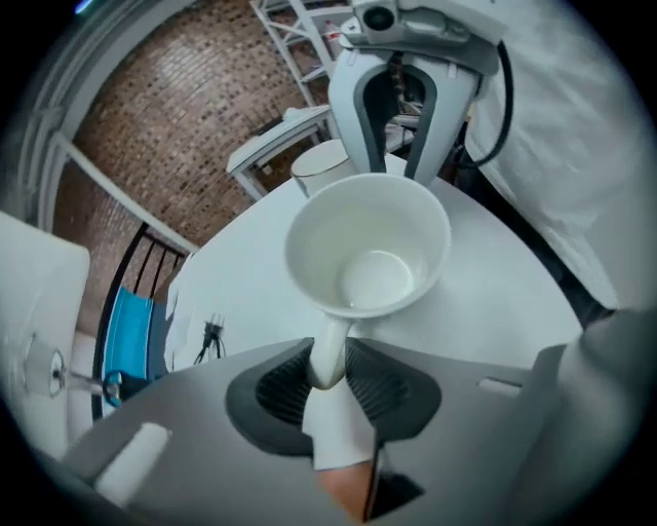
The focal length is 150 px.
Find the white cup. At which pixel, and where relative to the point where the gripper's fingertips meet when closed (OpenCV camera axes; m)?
(371, 241), offset (0.029, -0.070, 0.022)

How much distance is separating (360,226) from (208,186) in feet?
6.65

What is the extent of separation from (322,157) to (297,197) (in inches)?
6.40

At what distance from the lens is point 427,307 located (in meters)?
0.13

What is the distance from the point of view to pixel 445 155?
0.237 ft

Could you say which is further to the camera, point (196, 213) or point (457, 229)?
point (196, 213)

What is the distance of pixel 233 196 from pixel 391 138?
1916mm

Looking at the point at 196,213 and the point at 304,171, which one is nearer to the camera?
the point at 304,171

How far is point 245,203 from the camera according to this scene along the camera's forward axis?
1.75 meters

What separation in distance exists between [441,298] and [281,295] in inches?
7.19

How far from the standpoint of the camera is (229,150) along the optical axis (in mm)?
1237

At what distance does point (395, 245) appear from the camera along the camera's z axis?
0.371ft

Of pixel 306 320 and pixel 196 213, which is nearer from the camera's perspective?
pixel 306 320

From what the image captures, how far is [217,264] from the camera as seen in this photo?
29.1 centimetres

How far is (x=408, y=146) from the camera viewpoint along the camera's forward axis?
132.1cm

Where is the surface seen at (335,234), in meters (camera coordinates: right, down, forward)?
(0.006, -0.023, 0.131)

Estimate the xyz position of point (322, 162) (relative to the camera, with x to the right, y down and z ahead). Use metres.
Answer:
(-0.006, -0.095, 0.134)

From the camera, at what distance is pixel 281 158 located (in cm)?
149.8
